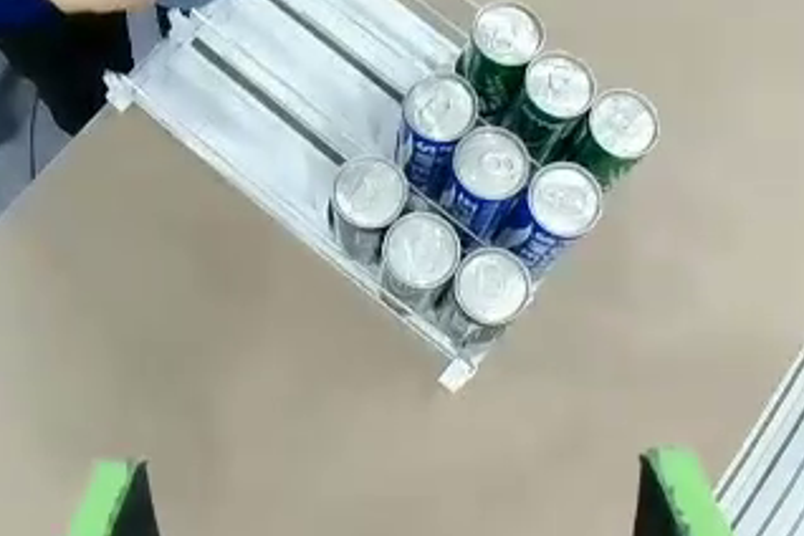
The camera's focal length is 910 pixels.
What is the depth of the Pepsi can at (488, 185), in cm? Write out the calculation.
Physical size ≈ 4.7 cm
Endpoints: (453, 163), (512, 201)
Apparent size = √((512 - 453)² + (201 - 163)²) = 70 px
Distance = focal length × physical size / apparent size = 910 × 4.7 / 70 = 61.1 cm
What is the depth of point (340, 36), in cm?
77.5
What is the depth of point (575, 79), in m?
0.63
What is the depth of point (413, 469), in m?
0.68
